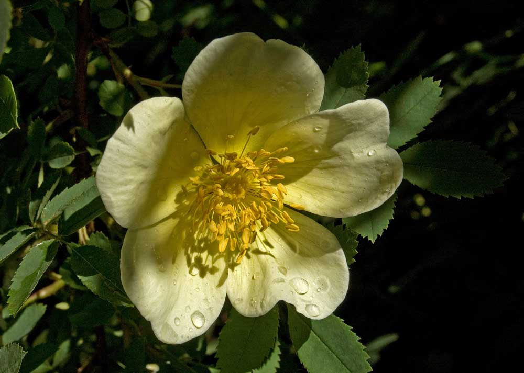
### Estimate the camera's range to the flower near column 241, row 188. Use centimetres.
Roughly 16.4 cm.

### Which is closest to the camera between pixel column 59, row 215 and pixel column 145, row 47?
Pixel column 59, row 215.

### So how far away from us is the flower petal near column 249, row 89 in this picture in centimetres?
Roughly 14.7 cm.

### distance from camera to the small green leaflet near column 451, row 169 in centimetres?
Roughly 16.1 cm.

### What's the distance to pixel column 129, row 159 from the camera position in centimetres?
Roughly 13.4 cm.

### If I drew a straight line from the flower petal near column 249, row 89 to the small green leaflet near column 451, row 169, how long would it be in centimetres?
Roughly 4.6 cm.

